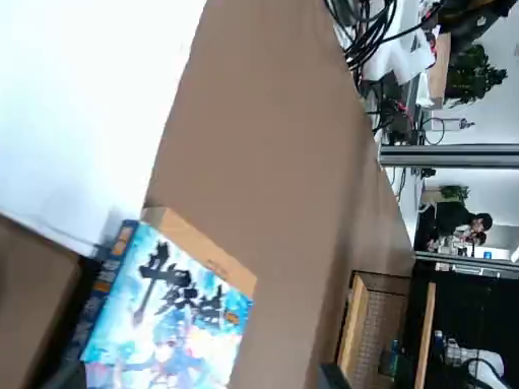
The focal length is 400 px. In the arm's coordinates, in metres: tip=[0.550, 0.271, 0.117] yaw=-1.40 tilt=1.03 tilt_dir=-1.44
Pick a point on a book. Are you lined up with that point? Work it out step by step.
Book: pixel (156, 340)
Spot straight below the gripper: (36, 316)
Error right in the picture ≈ 0.058 m
Error up in the picture ≈ -0.028 m
Picture right, in the arm's axes = (cos(yaw), sin(yaw)) = (cos(-1.40), sin(-1.40)) = (0.170, -0.985)
Picture up, in the arm's axes = (-sin(yaw), cos(yaw)) = (0.985, 0.170)
Move = error right × picture right + error up × picture up = 0.058 × (0.170, -0.985) + (-0.028) × (0.985, 0.170) = (-0.018, -0.062) m
Goal = tip + move = (0.550, 0.271) + (-0.018, -0.062) = (0.532, 0.209) m
Length of the move = √((-0.018)² + (-0.062)²) = 0.065 m
Lined up (within 0.02 m)? 0.065 ≥ 0.02, so no
